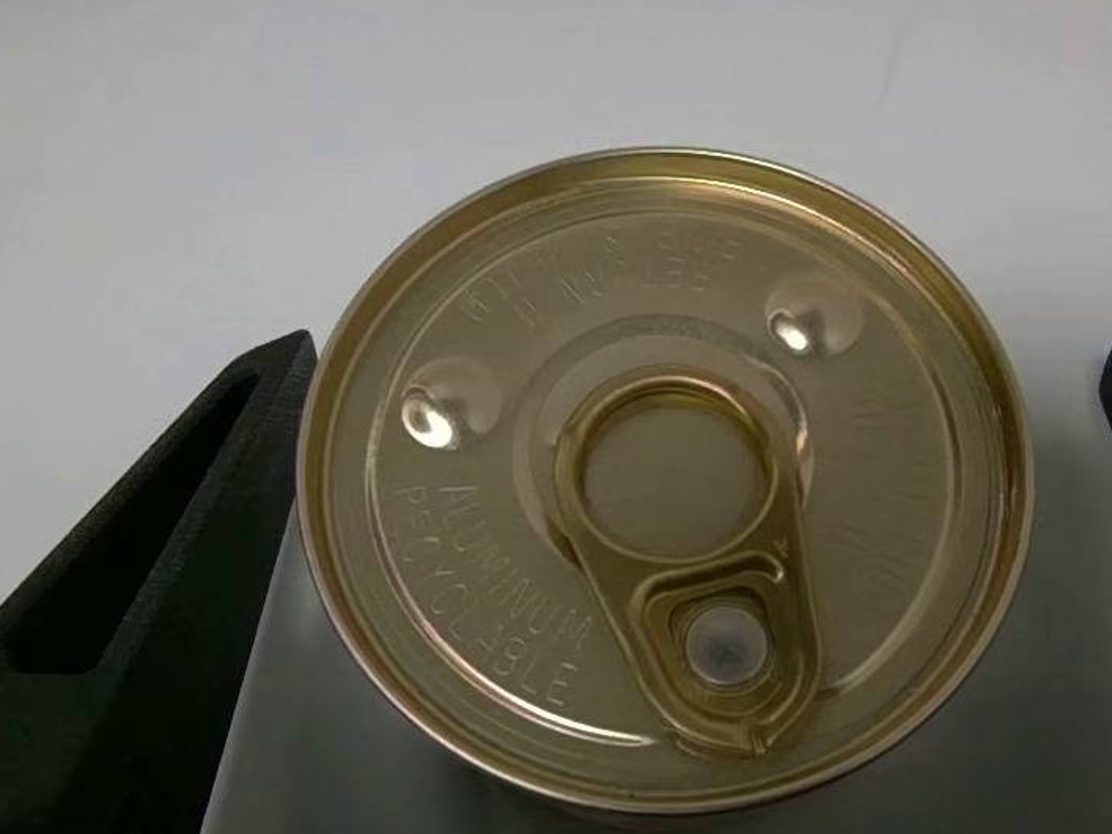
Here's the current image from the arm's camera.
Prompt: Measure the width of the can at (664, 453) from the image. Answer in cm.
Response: About 6.9 cm.

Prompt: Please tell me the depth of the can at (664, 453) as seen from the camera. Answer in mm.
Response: About 97 mm.

